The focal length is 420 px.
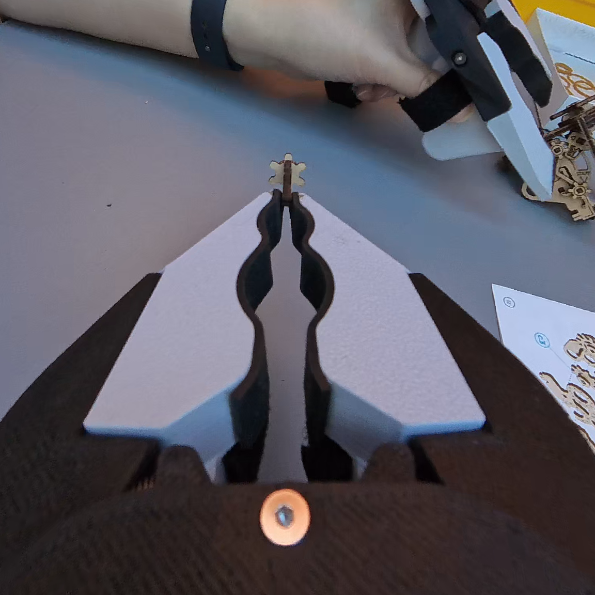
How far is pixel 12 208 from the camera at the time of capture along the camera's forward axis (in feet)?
0.614

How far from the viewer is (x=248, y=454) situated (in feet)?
0.535

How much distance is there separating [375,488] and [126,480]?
3.4cm

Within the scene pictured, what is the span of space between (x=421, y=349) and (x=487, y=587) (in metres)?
0.036

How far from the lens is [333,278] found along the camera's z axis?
9.4cm

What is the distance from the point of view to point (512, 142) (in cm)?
21.2

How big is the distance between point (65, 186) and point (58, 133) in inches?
1.61

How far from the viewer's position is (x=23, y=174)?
197 millimetres

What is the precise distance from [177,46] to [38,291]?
0.579 feet

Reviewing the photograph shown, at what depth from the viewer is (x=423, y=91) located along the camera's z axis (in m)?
0.216

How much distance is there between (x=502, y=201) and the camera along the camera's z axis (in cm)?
27.4

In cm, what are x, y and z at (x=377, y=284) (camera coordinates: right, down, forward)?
(1.8, -0.4, 9.3)

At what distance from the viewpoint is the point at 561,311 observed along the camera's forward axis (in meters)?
0.235

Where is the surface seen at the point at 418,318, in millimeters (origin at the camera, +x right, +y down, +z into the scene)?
(24, 3, 85)

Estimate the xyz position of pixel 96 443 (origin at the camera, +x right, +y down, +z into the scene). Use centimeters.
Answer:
(-3.0, 2.1, 6.7)

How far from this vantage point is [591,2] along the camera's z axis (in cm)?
38.7
